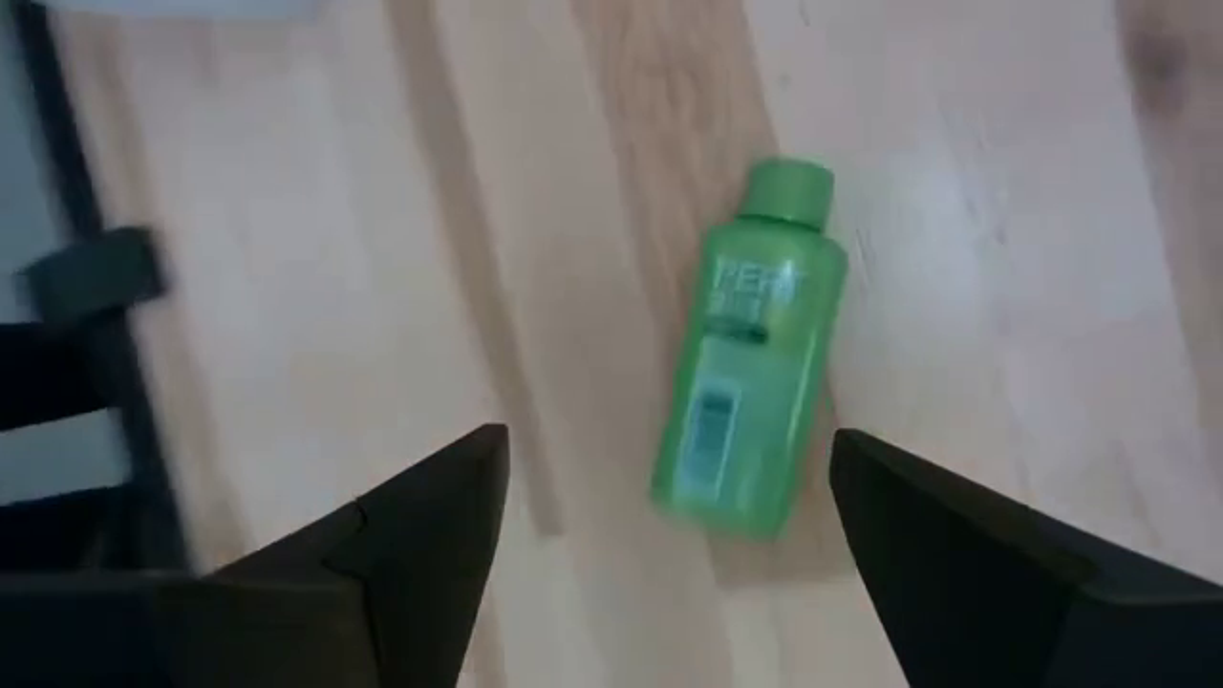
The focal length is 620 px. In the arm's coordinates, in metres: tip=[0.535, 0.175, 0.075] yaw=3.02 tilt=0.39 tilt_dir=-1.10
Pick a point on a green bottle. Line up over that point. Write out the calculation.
Green bottle: pixel (744, 352)
Going straight down, the gripper lands at: (699, 412)
Offset right in the picture ≈ 0.011 m
Offset up in the picture ≈ 0.014 m
Picture right, in the arm's axes = (cos(yaw), sin(yaw)) = (cos(3.02), sin(3.02)) = (-0.993, 0.121)
Picture up, in the arm's axes = (-sin(yaw), cos(yaw)) = (-0.121, -0.993)
Move = offset right * picture right + offset up * picture up = 0.011 * (-0.993, 0.121) + 0.014 * (-0.121, -0.993) = (-0.013, -0.013) m
Goal = tip + move = (0.535, 0.175) + (-0.013, -0.013) = (0.522, 0.162) m
Length of the move = sqrt((-0.013)^2 + (-0.013)^2) = 0.018 m
Already lined up (within 0.02 m)? 0.018 < 0.02, so yes
